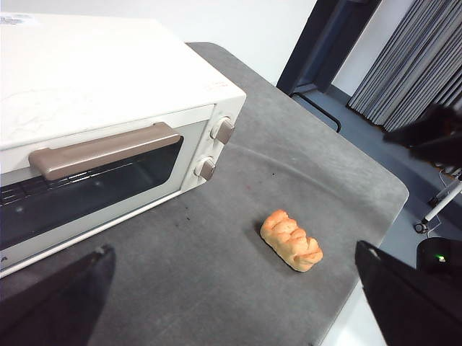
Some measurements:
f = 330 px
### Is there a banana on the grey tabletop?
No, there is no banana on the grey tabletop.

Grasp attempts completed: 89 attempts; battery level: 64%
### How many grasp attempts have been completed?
A total of 89 grasp attempts have been completed.

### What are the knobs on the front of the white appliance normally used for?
They are normally used to adjust the settings of the appliance, such as its temperature or cooking time.

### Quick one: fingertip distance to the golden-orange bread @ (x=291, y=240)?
Approx. 0.409 meters.

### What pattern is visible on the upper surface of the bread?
A braided pattern.

